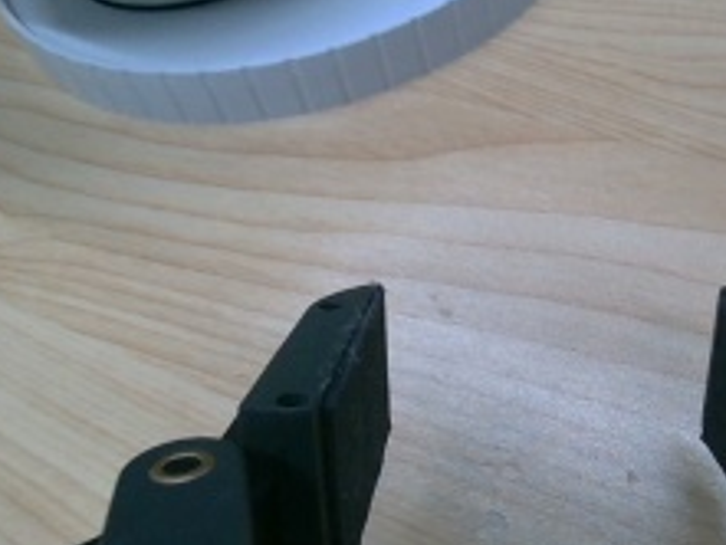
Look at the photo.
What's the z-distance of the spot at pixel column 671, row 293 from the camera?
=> Somewhere near 125 mm.
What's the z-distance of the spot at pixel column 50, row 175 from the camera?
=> Somewhere near 187 mm.
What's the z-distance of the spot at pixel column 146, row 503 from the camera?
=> Somewhere near 63 mm.
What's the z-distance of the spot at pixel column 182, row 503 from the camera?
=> Somewhere near 63 mm.
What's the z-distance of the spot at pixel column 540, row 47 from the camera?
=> Somewhere near 175 mm.
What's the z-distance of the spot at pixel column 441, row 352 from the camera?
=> Somewhere near 130 mm.
